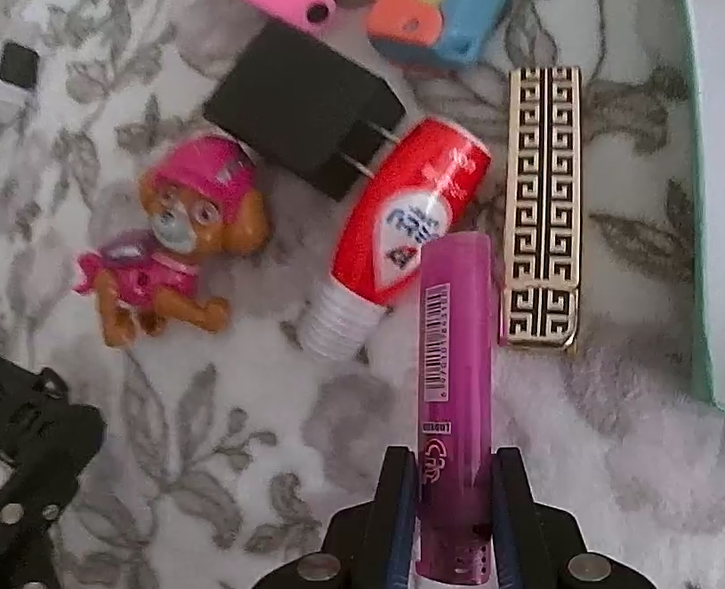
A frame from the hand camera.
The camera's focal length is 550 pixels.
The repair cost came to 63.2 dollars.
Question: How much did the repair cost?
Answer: 63.2 dollars

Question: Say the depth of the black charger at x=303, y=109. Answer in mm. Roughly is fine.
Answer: 155

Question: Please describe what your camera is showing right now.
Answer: My gripper is around a purple tube above a floral-patterned cloth, with a toy dog, a black plug-in charger, a red bottle with a white cap and a gold-and-black patterned item nearby.

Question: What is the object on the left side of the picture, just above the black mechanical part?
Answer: It is a small toy dog wearing a pink helmet and pink outfit.

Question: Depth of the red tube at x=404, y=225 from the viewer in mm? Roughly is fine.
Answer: 142

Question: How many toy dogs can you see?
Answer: There is one toy dog.

